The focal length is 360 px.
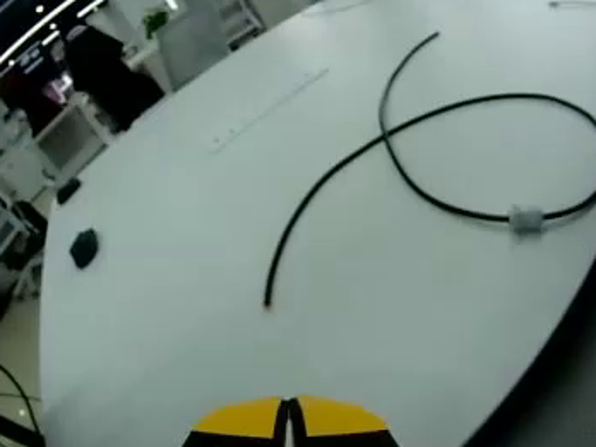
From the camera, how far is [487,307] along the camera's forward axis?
1.047 ft

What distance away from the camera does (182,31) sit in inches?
93.94

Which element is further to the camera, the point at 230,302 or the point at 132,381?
the point at 230,302

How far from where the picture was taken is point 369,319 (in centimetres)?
33.1

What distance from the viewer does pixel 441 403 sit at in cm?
24.5

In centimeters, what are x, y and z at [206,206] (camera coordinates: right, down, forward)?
(-14.1, -2.7, 54.5)

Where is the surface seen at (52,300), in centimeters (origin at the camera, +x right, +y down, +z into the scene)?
(-31.4, 9.7, 37.9)

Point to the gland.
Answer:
(524, 223)

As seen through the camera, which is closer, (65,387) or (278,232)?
(65,387)

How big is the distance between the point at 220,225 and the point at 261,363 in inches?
9.55

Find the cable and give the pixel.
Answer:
[333, 172]

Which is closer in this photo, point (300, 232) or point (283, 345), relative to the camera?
point (283, 345)

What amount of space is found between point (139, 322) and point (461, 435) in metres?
0.321

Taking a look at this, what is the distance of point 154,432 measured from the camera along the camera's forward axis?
0.782 ft

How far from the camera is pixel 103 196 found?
2.049ft

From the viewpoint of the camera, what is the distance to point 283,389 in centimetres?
27.3

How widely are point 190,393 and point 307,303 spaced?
0.144 metres

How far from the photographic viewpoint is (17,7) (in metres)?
3.605

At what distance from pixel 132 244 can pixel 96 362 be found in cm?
20.9
